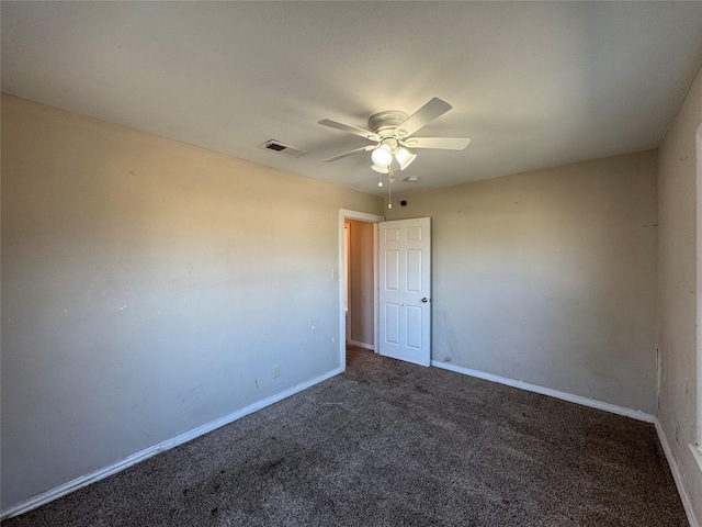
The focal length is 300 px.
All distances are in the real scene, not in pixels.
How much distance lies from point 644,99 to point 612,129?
456mm

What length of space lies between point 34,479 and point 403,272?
3825 millimetres

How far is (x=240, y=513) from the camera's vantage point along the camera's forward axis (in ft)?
5.81

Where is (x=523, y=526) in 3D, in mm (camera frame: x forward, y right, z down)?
(1657, 946, 1439)

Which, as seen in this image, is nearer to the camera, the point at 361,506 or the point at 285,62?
the point at 285,62

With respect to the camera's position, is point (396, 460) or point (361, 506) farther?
point (396, 460)

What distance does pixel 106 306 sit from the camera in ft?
6.91

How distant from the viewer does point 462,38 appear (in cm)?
133

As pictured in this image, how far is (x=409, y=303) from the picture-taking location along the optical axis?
14.0ft

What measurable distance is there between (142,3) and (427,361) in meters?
4.18

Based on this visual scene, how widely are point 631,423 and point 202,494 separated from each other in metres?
3.48

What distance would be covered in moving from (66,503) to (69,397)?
61 centimetres

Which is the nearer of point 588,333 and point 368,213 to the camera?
point 588,333

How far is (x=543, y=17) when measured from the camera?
1.21 metres

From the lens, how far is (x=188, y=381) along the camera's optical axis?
252 centimetres

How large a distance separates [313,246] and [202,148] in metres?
1.50

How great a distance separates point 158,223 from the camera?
92.4 inches

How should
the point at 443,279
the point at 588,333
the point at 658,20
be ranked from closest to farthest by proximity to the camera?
the point at 658,20
the point at 588,333
the point at 443,279

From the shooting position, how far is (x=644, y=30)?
4.20ft

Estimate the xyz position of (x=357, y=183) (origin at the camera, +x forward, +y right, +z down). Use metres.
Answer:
(3.83, 0.08, -1.01)

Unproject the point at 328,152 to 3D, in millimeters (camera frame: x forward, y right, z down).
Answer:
(2715, -202, -999)

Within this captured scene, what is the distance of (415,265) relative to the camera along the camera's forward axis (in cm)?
419

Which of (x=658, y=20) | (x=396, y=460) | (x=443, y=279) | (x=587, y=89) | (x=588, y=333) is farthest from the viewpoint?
(x=443, y=279)
